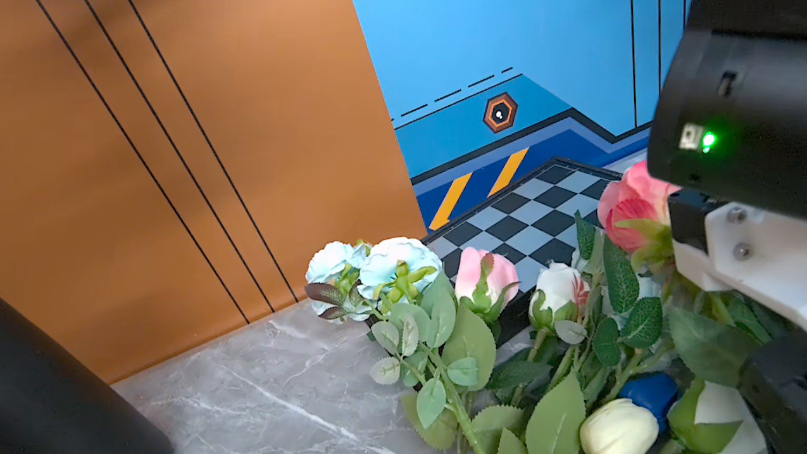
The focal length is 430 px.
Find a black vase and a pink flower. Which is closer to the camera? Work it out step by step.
Black vase: pixel (23, 408), depth ≈ 30.4 cm
Pink flower: pixel (635, 197), depth ≈ 25.2 cm
Compare the depths: 25.2 < 30.4
Closer: pink flower
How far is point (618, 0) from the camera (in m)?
0.514
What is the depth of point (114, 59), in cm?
42.2
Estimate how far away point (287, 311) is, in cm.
54.9
